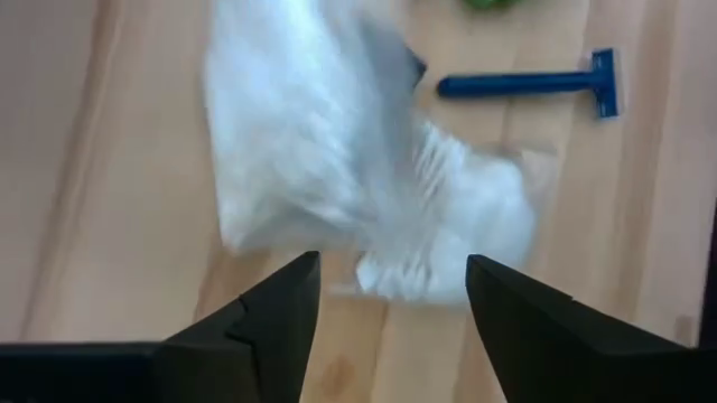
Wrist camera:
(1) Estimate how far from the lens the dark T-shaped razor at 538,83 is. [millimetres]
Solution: The camera is 190 mm from the dark T-shaped razor at 538,83.
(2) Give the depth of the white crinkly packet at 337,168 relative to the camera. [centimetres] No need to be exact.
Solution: Its depth is about 15 cm.
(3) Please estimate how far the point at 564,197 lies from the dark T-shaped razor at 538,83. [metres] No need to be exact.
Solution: Roughly 0.07 m.
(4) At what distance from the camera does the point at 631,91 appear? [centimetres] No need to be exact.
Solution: About 23 cm from the camera.
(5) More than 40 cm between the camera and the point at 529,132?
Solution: Nope
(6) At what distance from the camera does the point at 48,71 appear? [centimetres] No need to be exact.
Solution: Around 13 cm.
